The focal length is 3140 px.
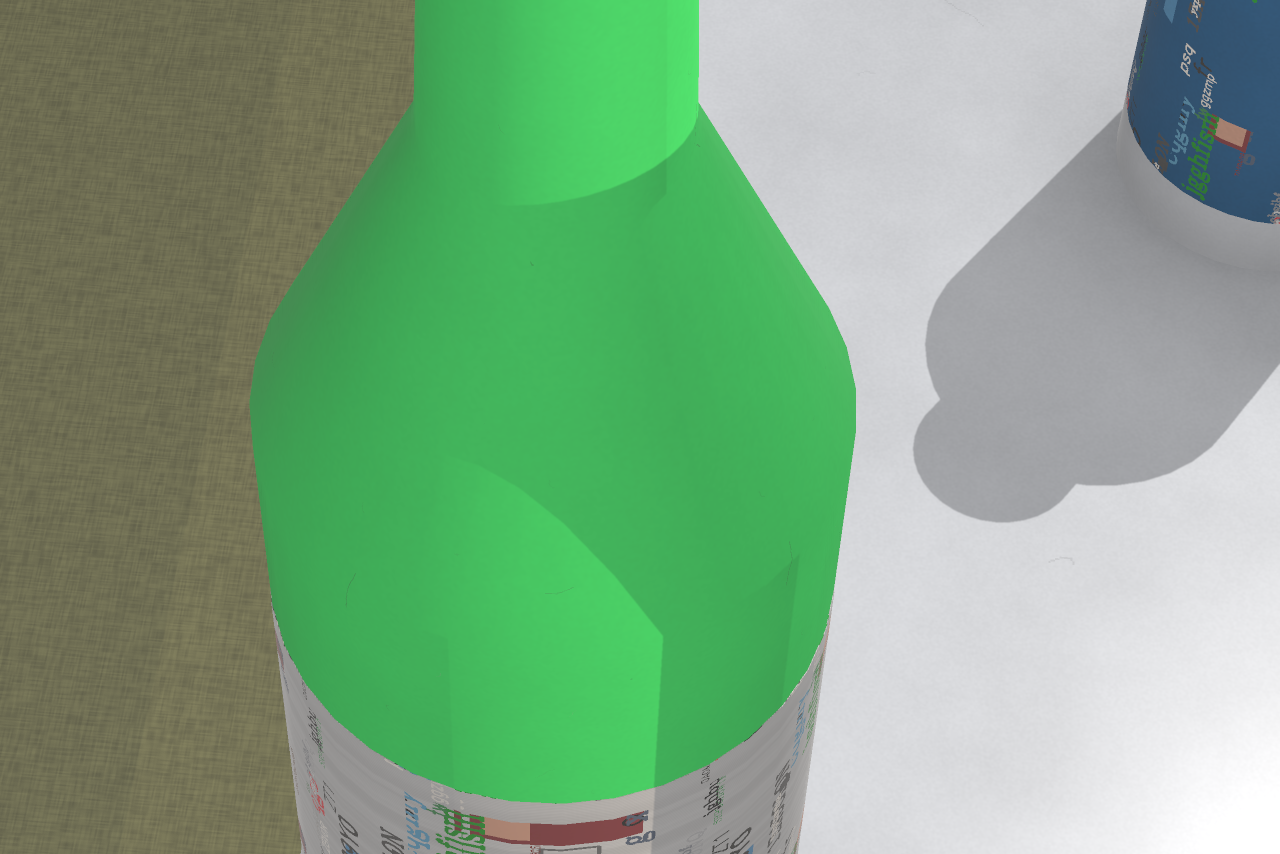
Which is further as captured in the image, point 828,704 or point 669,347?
point 828,704

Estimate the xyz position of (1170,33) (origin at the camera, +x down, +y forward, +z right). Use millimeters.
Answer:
(-78, 619, 105)

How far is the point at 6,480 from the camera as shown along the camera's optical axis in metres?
1.70

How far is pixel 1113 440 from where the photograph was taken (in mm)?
623

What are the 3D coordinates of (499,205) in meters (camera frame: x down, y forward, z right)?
(-0.024, 0.341, -0.015)

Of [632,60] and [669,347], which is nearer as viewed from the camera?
[632,60]

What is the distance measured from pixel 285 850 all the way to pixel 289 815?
2.0cm

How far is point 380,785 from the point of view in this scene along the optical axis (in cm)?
41.0

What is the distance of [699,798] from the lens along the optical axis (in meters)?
0.41

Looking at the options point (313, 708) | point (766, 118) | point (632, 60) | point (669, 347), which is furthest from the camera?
point (766, 118)

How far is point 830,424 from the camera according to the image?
1.257ft

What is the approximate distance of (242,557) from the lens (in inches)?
65.93

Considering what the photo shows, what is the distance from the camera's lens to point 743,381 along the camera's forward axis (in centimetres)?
36.4

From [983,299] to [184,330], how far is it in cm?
116.8

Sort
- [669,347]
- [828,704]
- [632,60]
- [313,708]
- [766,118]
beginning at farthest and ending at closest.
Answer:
1. [766,118]
2. [828,704]
3. [313,708]
4. [669,347]
5. [632,60]

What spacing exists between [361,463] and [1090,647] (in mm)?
258

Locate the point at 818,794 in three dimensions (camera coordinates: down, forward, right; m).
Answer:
(0.067, 0.573, 0.033)

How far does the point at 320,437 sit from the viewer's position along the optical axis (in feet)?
1.22

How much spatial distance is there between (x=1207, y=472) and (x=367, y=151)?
1.27 metres

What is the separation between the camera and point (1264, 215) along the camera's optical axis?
25.01 inches

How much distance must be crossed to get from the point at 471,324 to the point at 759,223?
3.9 centimetres

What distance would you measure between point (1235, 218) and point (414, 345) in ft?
1.05
